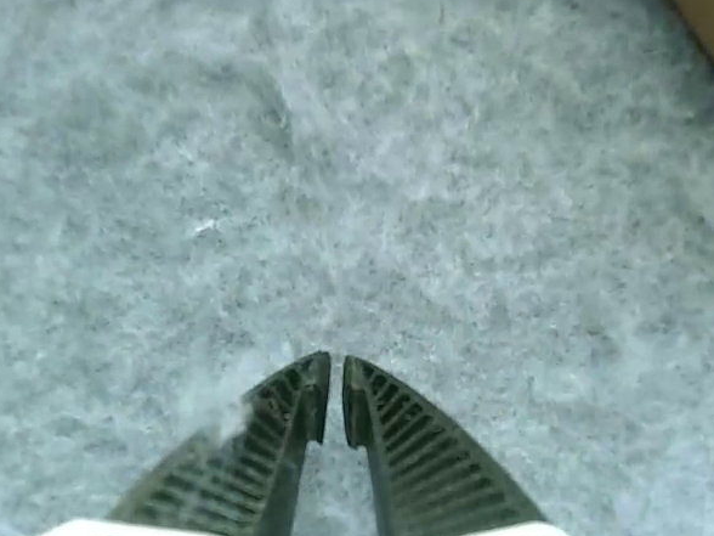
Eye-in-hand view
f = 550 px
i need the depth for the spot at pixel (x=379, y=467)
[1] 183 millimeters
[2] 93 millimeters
[2]
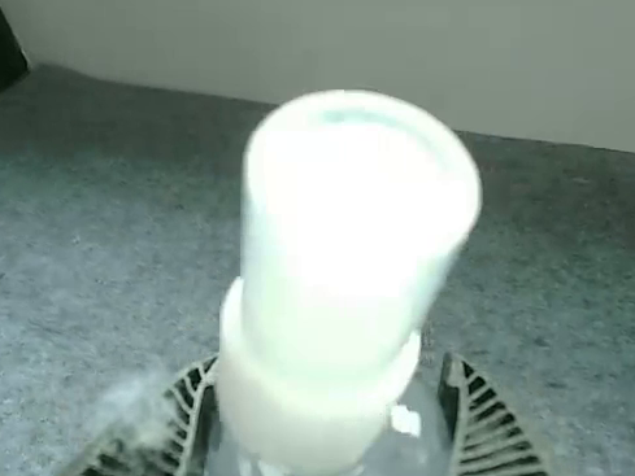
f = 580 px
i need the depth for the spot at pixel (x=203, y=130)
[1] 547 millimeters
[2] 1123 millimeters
[1]
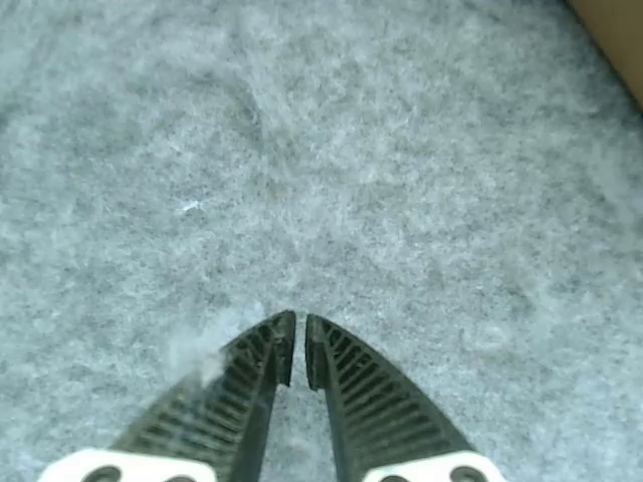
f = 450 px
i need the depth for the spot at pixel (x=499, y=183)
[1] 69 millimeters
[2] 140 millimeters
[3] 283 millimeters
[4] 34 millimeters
[2]
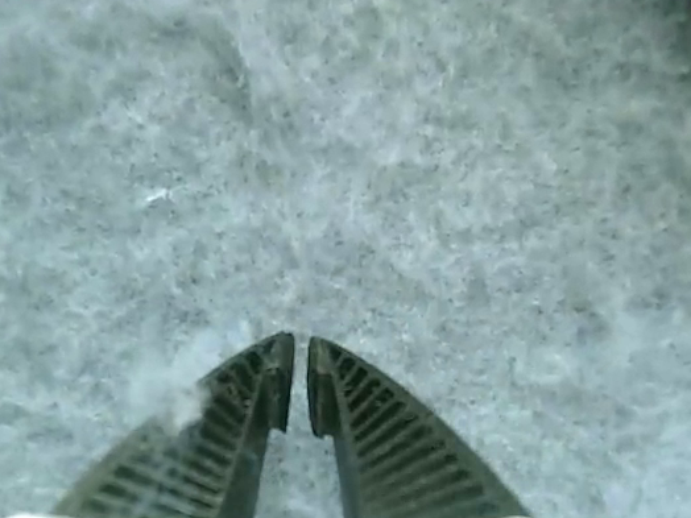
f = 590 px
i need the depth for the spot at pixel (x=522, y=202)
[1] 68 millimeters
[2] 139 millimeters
[2]
